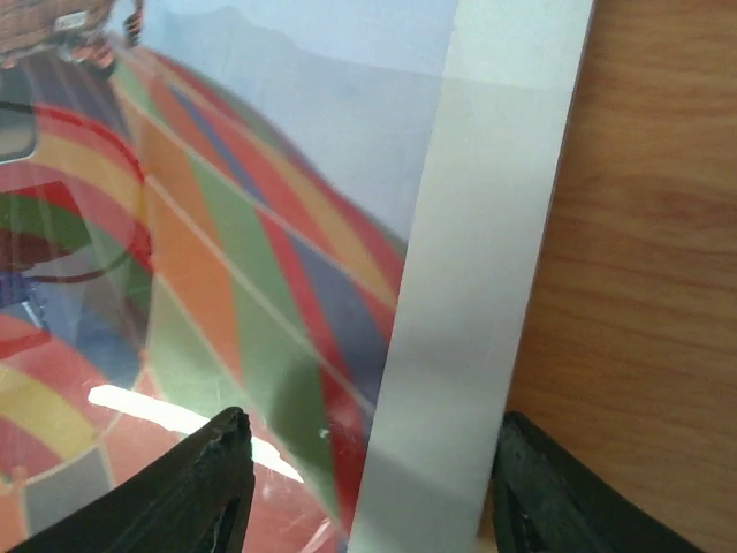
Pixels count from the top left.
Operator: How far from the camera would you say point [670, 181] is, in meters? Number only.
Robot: 0.086
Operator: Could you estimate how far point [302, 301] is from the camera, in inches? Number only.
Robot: 4.1
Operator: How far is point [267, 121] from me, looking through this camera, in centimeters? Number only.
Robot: 10.4
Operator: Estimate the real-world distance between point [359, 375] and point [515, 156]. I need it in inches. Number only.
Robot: 2.2
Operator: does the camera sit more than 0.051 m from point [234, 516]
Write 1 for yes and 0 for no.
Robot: 1
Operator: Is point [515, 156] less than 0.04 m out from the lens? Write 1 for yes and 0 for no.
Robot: 0
